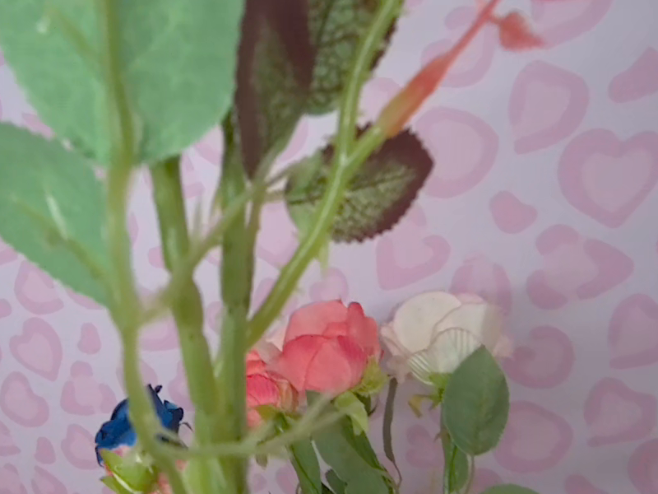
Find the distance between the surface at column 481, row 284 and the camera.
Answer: Around 53.3 centimeters
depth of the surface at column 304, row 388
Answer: Around 34.7 centimeters
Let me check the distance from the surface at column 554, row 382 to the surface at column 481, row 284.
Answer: Around 10.8 centimeters
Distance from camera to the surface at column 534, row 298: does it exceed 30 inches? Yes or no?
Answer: No
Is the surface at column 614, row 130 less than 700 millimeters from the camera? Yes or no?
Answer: Yes
